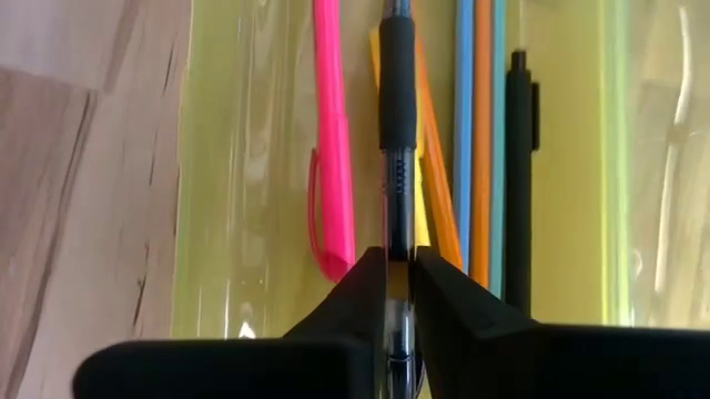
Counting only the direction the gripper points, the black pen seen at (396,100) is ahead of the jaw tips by 8 mm.
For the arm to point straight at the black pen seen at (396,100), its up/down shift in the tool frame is 46 mm up.
